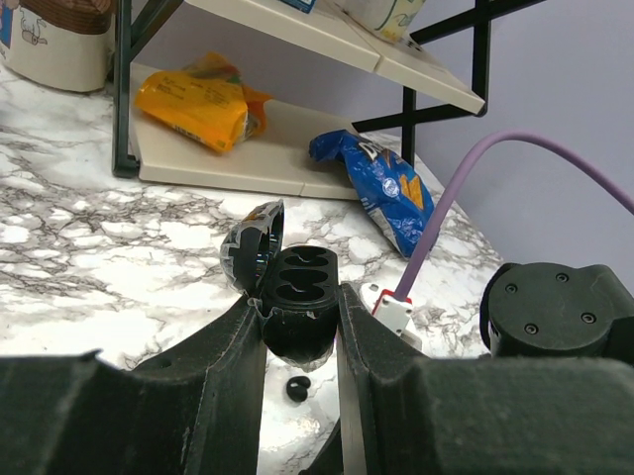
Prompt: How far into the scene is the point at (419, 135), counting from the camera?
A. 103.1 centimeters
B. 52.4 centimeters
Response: A

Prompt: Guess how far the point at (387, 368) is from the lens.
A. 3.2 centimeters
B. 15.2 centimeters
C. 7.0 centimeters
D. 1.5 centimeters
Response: C

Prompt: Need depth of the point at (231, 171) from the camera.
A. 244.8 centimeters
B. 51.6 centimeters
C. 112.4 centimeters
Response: B

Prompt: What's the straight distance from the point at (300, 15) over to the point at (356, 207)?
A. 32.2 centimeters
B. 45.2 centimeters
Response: A

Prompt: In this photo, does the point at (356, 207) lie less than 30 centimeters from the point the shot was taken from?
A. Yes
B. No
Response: B

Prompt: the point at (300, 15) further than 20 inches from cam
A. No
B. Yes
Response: A

